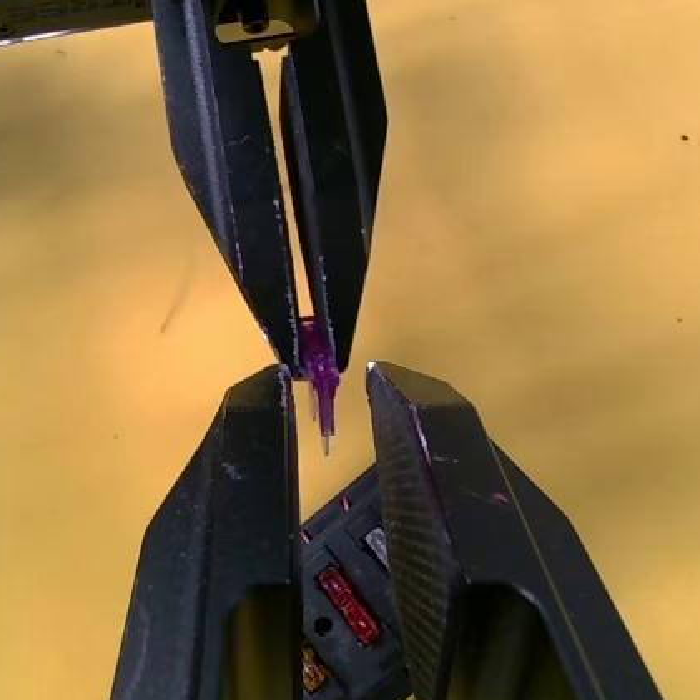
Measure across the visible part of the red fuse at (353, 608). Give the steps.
Physical span ≈ 2.0 cm
Edges: (324, 570), (377, 641)
Span in the image = √((377 − 324)² + (641 − 570)²) = 89 px
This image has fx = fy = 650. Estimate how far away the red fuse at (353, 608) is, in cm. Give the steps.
Depth = focal length × physical span / span in the image = 650 × 2.0 / 89 = 14.6 cm
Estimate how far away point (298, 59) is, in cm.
10.8
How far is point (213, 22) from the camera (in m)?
0.11
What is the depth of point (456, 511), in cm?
6.6
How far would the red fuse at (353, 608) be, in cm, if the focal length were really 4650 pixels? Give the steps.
Depth = focal length × physical span / span in the image = 4650 × 2.0 / 89 = 104.5 cm
